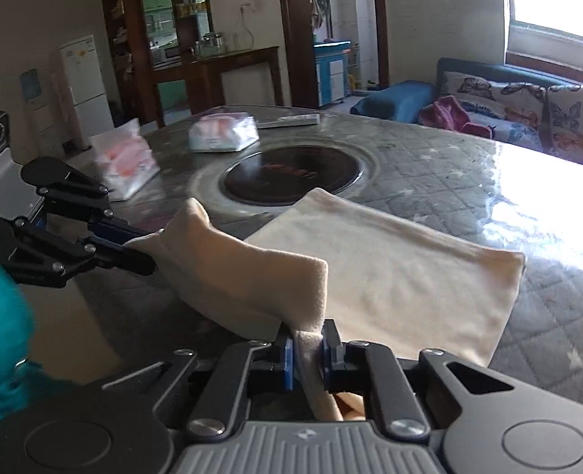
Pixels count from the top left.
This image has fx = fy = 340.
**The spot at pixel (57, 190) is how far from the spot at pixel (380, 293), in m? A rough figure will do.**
0.30

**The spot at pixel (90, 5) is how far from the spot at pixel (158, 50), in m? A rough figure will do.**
1.30

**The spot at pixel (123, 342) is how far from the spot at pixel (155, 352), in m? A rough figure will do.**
0.04

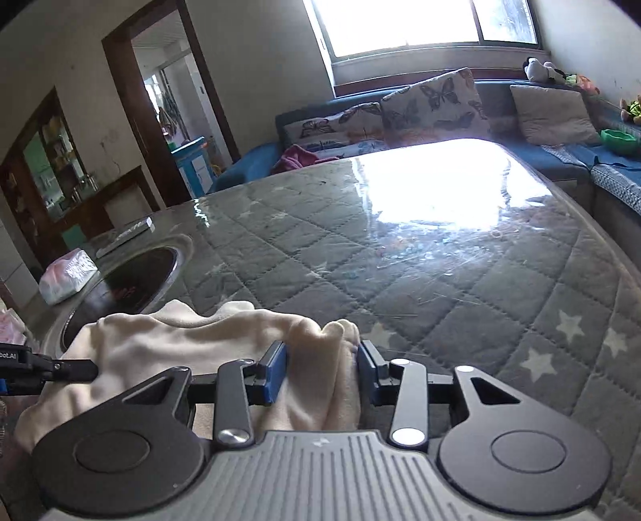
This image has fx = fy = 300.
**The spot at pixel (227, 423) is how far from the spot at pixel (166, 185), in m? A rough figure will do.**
2.71

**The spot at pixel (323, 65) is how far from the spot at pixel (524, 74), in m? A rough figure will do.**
1.63

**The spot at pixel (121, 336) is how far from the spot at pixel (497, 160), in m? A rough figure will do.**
0.52

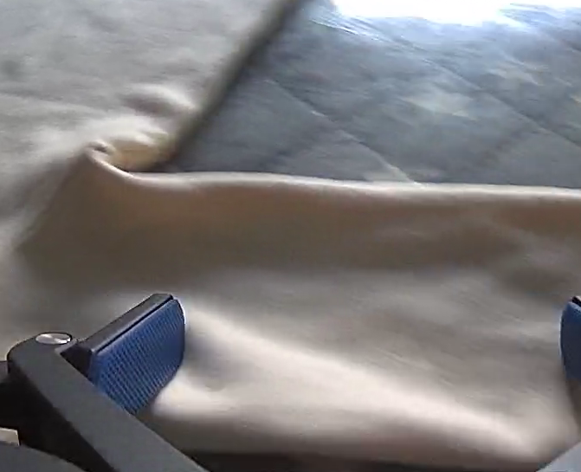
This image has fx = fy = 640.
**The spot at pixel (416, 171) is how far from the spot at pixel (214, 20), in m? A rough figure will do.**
0.14

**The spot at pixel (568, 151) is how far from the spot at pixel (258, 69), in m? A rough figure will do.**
0.13

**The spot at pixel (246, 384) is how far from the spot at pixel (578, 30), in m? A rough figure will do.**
0.22

